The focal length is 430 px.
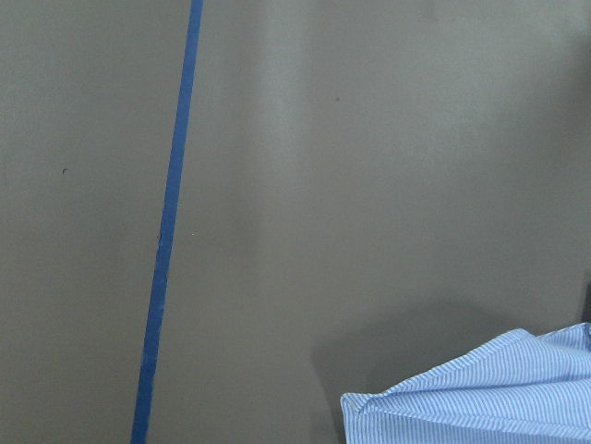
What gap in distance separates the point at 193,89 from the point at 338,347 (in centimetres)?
22.4

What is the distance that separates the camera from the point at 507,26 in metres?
0.365

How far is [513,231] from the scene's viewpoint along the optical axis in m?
0.316

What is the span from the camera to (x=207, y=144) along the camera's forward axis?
0.326 m

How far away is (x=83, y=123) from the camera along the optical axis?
1.075ft

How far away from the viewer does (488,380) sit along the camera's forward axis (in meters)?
0.268

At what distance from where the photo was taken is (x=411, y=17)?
364 millimetres

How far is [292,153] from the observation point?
0.327m

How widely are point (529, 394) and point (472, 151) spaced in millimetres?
176

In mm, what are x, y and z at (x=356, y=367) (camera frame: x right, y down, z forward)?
(41, 95, 286)

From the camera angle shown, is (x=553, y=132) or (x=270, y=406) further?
(x=553, y=132)

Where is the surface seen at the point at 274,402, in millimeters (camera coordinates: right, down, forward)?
(-14, 116, 279)

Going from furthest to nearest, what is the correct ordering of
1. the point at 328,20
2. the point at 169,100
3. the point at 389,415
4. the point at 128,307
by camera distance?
the point at 328,20 > the point at 169,100 > the point at 128,307 > the point at 389,415

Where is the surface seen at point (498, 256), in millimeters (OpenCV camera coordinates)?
(146, 23, 310)

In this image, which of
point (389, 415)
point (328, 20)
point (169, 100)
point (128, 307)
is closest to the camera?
point (389, 415)

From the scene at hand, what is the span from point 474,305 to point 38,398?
297mm

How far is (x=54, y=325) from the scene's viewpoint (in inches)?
11.31

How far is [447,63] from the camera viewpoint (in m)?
0.353

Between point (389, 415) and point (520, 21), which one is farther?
point (520, 21)

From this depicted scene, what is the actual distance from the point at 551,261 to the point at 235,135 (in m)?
0.251

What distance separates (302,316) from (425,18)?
0.269 meters

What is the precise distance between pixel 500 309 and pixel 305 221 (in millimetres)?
150
